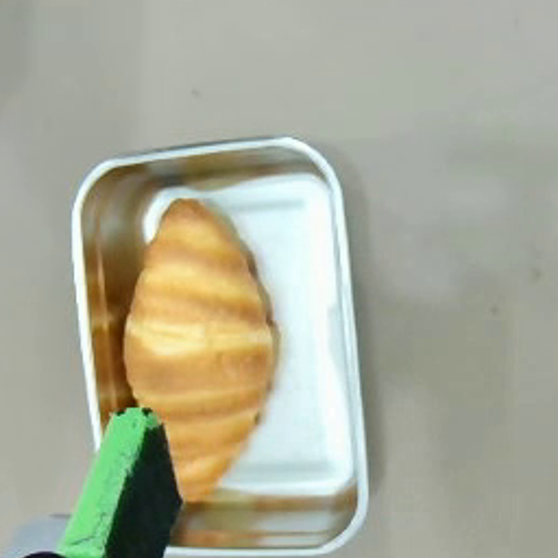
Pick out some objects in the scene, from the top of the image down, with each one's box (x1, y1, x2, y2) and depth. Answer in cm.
silver metal tray: [72, 137, 368, 556]; 38.6 cm
croissant: [124, 201, 277, 504]; 34.6 cm

